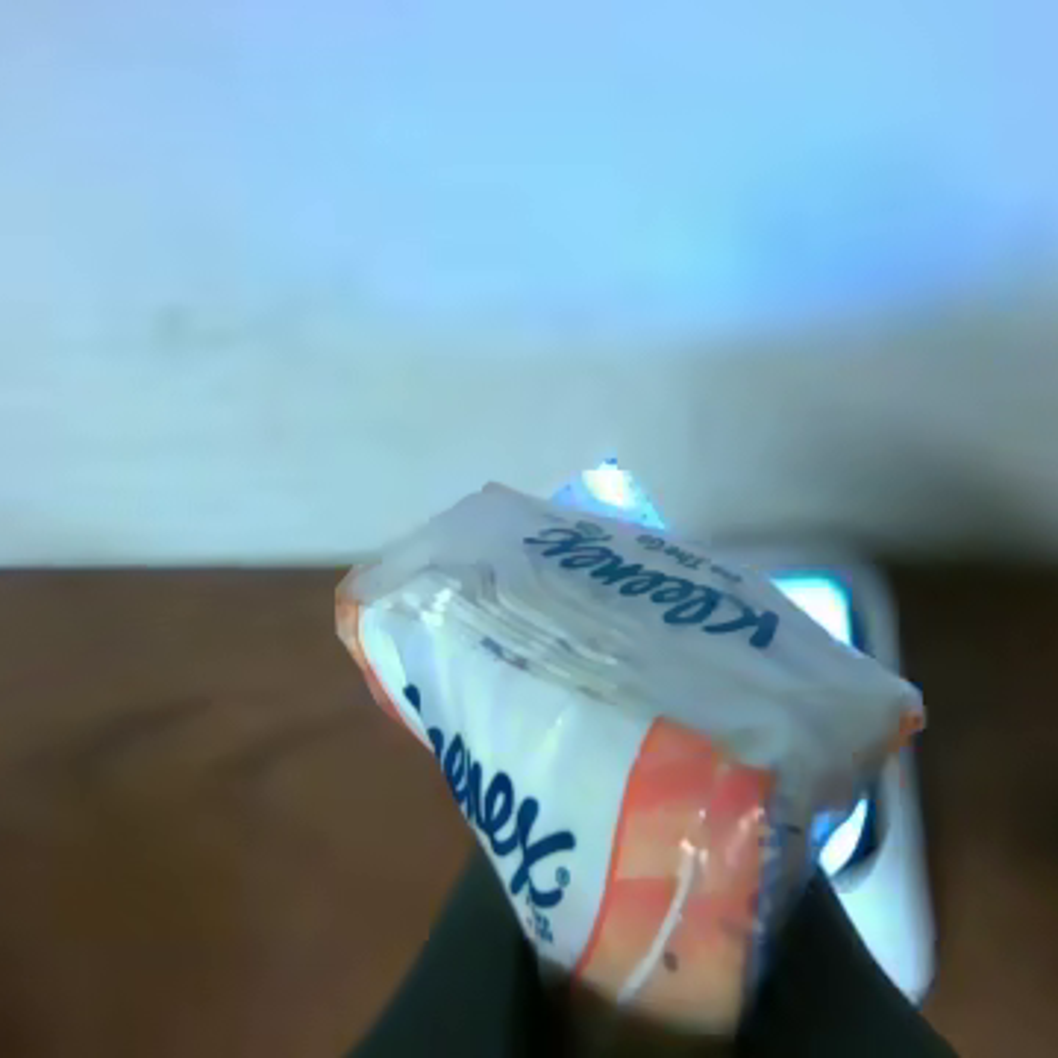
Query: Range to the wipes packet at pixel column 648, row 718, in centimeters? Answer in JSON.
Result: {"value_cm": 7.0}
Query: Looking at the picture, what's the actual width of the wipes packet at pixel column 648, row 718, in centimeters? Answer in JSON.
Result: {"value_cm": 3.4}
